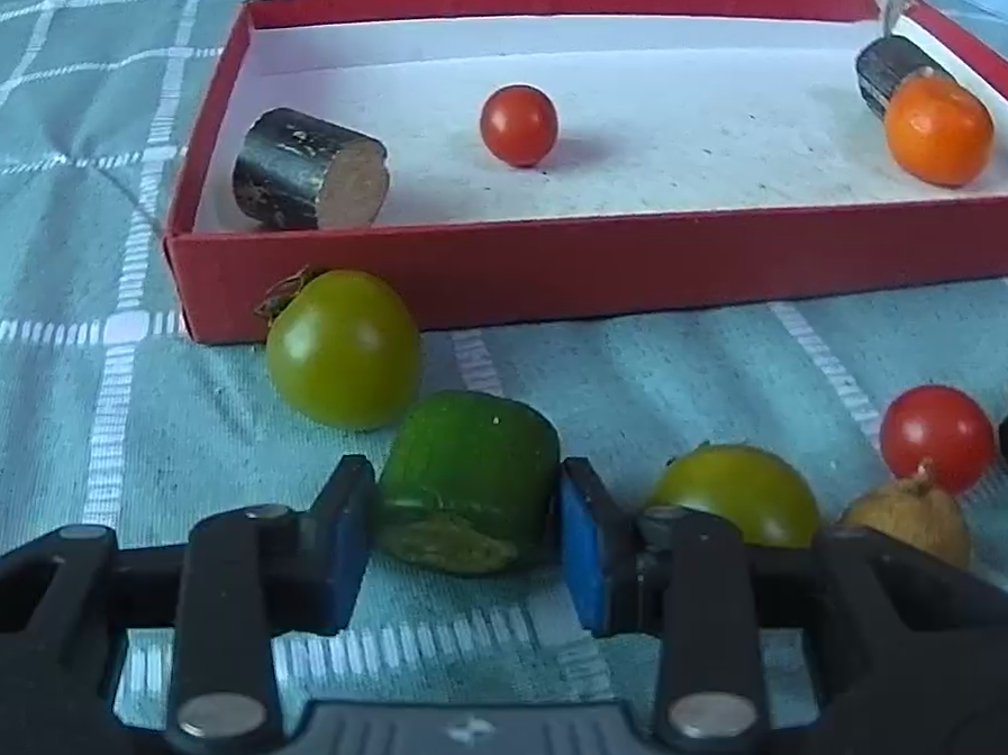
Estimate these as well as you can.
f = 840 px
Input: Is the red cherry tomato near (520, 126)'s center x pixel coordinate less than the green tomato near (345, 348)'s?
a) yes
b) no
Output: b
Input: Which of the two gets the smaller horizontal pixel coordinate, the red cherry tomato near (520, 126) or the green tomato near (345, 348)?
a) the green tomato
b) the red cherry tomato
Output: a
